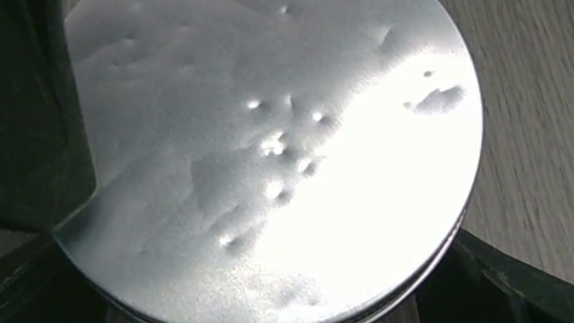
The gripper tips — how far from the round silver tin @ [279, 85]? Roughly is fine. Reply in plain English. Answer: I estimate 6 centimeters.
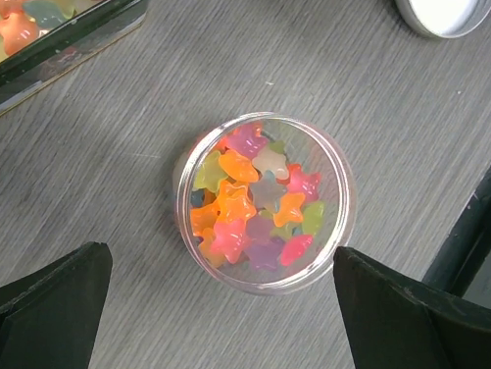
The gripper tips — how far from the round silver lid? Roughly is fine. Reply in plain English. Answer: I estimate 24 centimeters.
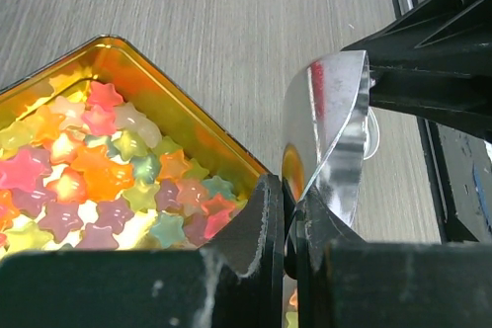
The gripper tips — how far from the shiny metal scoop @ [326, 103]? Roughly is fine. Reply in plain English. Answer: I estimate 4 centimeters.
